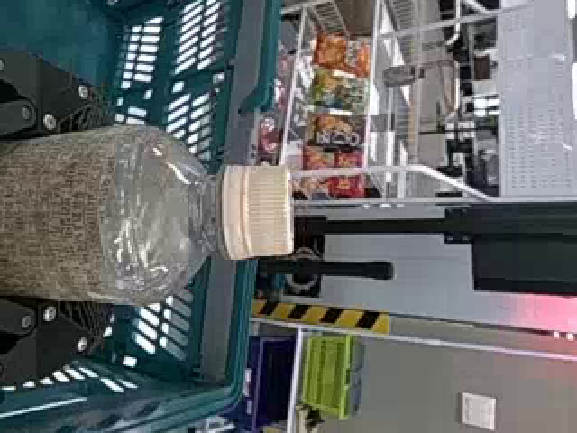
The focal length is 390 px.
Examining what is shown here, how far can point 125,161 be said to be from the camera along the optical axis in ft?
0.399

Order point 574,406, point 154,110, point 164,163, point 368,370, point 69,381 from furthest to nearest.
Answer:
point 368,370, point 574,406, point 154,110, point 69,381, point 164,163

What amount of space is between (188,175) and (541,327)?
1976mm

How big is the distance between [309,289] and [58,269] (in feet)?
7.012

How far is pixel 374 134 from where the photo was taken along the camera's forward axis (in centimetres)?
132.8

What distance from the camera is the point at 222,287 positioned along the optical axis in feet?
1.098

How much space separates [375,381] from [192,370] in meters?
1.777

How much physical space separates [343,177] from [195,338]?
3.718 ft

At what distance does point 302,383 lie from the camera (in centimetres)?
173.6

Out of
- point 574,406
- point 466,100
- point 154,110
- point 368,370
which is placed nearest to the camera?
point 154,110

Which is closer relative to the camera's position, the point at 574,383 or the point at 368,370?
the point at 574,383

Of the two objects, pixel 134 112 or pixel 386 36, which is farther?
pixel 386 36

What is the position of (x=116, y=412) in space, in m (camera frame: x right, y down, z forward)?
(-0.102, 0.116, 0.224)

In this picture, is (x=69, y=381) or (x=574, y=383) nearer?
(x=69, y=381)

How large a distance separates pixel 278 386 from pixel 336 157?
3.505ft

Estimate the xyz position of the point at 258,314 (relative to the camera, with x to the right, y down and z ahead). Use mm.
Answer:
(-173, 562, 2237)

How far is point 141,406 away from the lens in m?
0.238

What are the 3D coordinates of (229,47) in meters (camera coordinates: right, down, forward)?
(-0.060, -0.171, 0.391)

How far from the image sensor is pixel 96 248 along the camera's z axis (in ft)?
0.385

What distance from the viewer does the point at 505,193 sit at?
1.201m

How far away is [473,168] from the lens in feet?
25.878

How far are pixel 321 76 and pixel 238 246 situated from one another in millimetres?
1473

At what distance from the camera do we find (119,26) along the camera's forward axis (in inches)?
19.49
